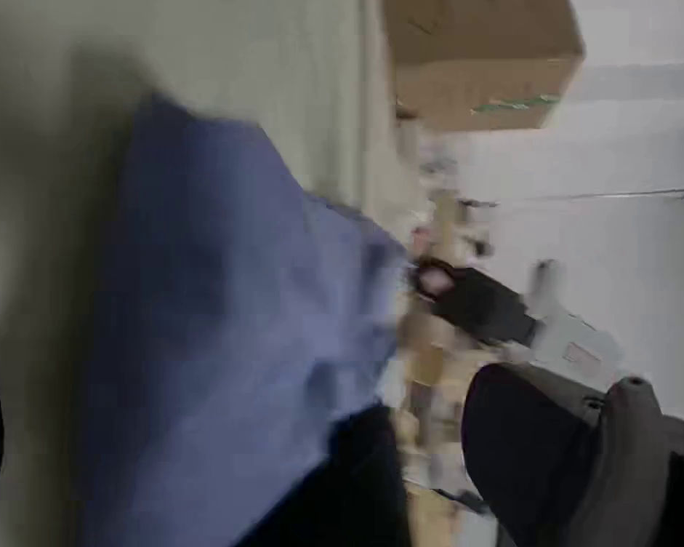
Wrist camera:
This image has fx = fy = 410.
1. Which of these two is further from the camera: the point at (304, 140), the point at (74, 150)? Answer in a sentence.
It's the point at (304, 140).
2. Which of these two is further from the camera: the point at (447, 54), the point at (331, 56)? Answer in a sentence.
It's the point at (447, 54).
3. Which of these two is further from the camera: the point at (413, 106), the point at (473, 292)? Answer in a sentence.
It's the point at (413, 106).
